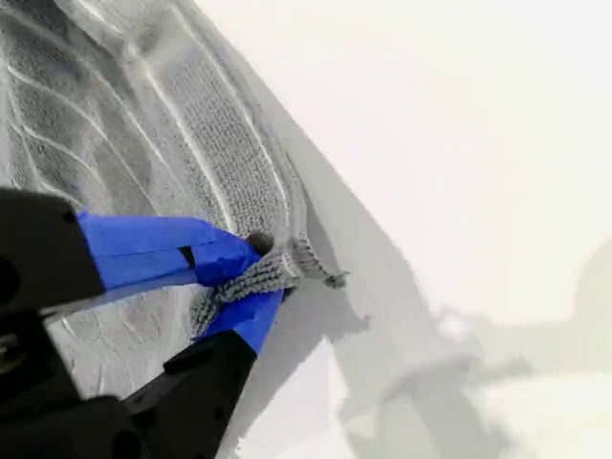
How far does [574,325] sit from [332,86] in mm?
120

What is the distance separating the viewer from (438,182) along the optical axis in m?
0.16

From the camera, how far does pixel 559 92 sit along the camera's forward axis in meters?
0.13

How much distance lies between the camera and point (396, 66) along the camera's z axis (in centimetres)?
15.3

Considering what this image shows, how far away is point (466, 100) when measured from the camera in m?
0.14

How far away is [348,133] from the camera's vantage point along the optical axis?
6.62 inches

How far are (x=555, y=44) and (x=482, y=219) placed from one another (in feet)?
0.19

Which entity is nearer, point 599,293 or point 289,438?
point 599,293

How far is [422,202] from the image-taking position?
0.527 ft

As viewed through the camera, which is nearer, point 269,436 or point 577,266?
point 577,266

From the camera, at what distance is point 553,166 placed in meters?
0.14

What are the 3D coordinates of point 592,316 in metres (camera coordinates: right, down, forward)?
(0.092, 0.029, 0.141)

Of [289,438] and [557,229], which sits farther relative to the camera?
[289,438]

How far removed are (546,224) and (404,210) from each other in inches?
1.86

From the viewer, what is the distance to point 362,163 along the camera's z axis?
0.17 metres

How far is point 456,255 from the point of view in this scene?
0.521ft

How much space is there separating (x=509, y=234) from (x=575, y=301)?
30mm

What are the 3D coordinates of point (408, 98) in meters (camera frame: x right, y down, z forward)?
(0.035, -0.047, 0.154)

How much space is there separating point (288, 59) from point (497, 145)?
0.09 meters

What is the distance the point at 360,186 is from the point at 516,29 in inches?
2.87

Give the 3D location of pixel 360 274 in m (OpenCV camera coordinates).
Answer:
(0.021, 0.019, 0.177)
